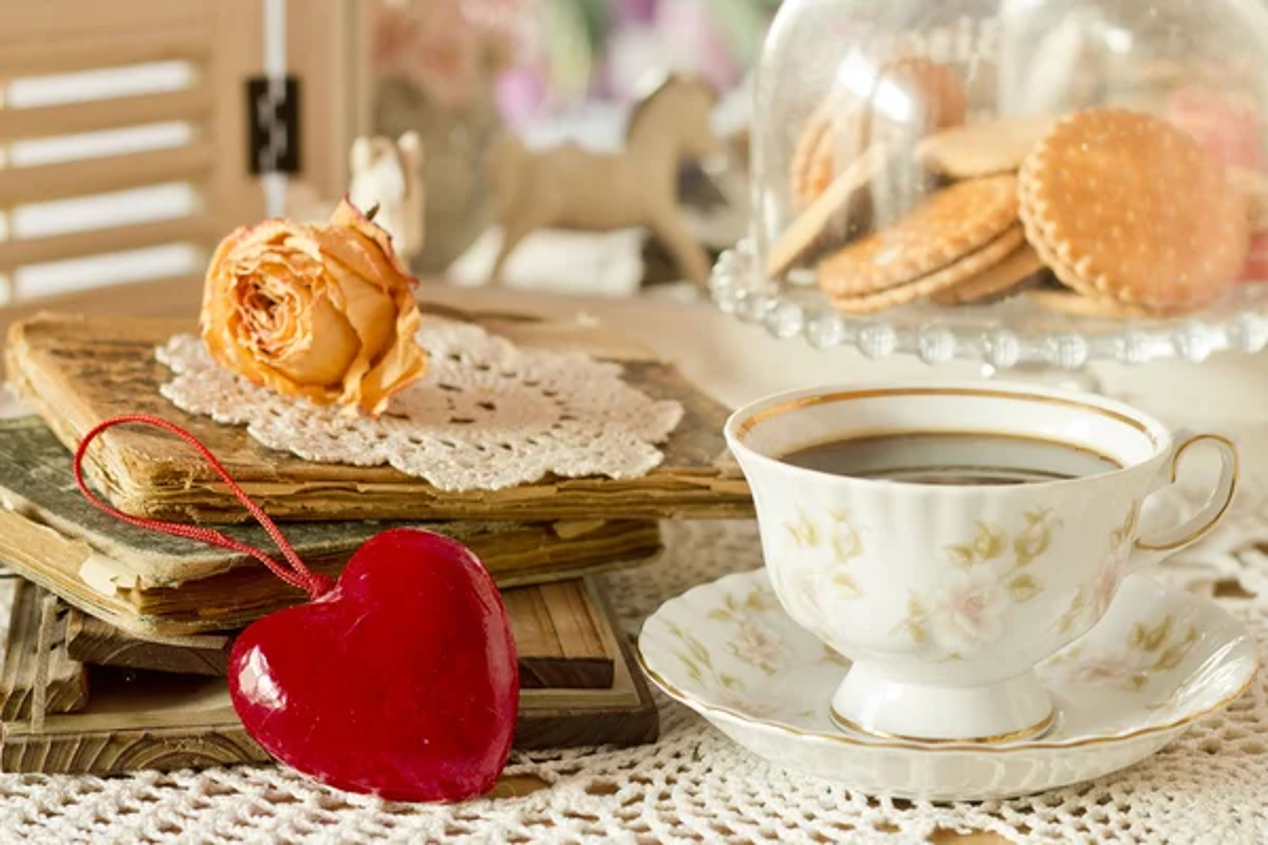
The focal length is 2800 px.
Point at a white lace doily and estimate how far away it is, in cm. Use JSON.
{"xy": [455, 415], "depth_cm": 79.1}
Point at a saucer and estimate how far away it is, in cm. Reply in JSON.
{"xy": [1083, 683], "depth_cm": 69.9}
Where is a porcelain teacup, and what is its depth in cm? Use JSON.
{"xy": [958, 548], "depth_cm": 63.0}
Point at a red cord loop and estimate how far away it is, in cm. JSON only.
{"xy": [201, 533], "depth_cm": 67.3}
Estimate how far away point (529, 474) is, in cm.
72.9
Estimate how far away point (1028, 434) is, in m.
0.679
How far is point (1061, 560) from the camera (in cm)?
63.6
